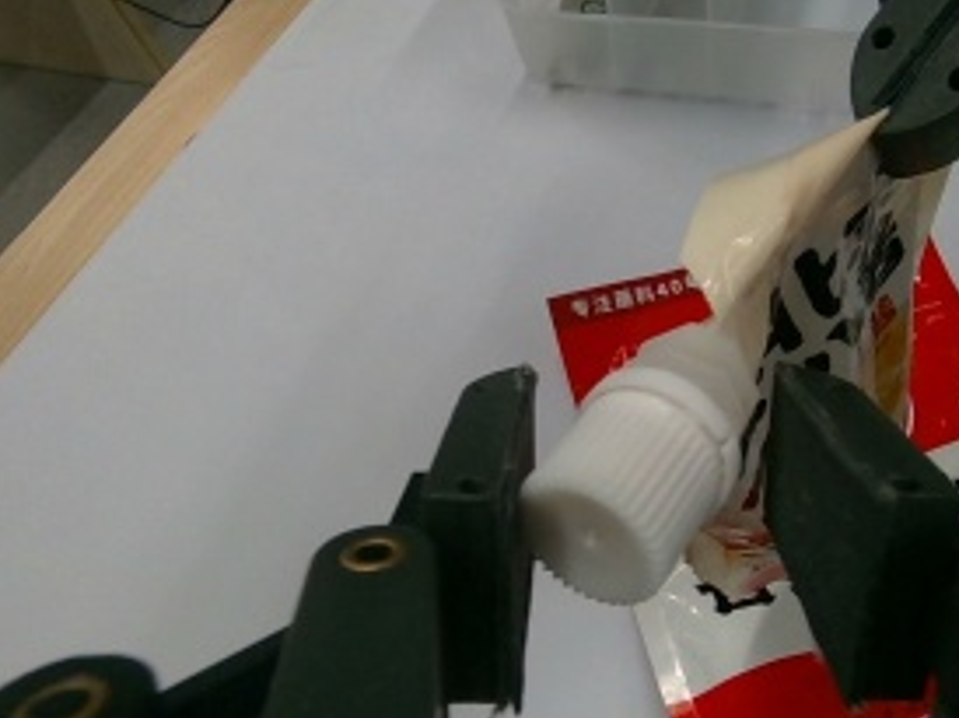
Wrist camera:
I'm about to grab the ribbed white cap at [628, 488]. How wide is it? 1.9 cm.
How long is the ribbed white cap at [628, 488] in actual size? 3.5 cm.
